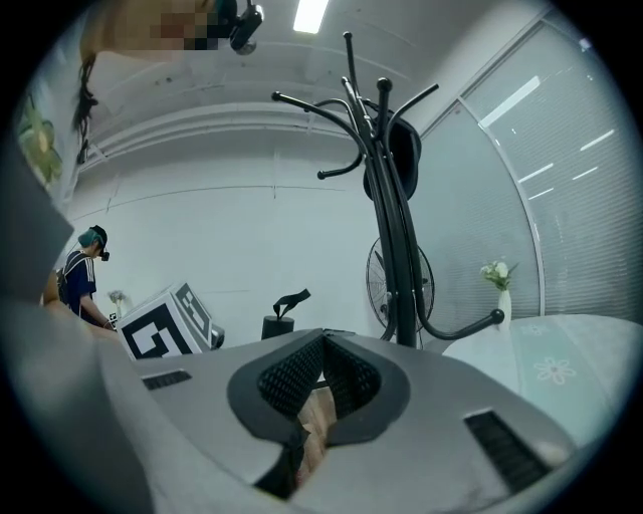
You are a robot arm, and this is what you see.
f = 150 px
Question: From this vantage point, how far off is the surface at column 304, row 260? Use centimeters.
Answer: 150.9 centimeters or so.

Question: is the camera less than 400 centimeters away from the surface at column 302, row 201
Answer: Yes.

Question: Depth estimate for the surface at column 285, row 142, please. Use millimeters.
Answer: Its depth is about 1705 millimeters.

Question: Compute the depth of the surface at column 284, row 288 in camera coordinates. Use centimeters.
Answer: Roughly 140.7 centimeters.

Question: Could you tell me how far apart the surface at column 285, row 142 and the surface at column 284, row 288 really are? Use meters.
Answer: Looks like 1.840 meters.

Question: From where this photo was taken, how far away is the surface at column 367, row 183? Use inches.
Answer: Its depth is about 12.3 inches.

